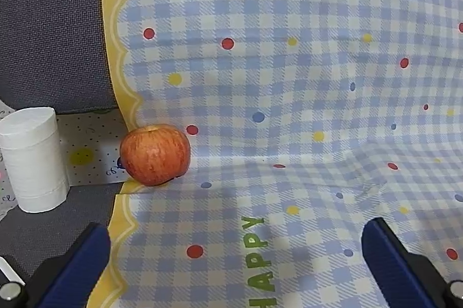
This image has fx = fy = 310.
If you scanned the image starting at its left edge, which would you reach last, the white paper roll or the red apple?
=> the red apple
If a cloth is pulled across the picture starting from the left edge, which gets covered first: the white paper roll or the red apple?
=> the white paper roll
